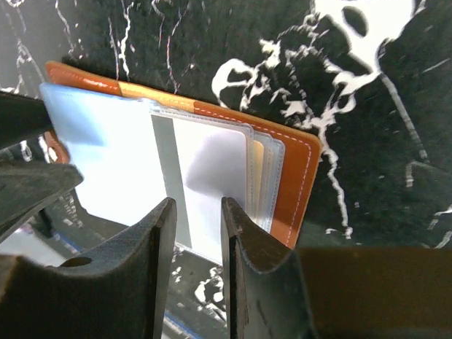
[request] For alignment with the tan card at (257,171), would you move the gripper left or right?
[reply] right
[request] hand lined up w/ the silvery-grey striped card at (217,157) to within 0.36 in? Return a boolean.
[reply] false
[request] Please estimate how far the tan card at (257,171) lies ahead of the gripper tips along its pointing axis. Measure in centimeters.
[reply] approx. 0.5 cm
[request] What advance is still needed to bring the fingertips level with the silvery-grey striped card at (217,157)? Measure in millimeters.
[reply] approx. 13 mm
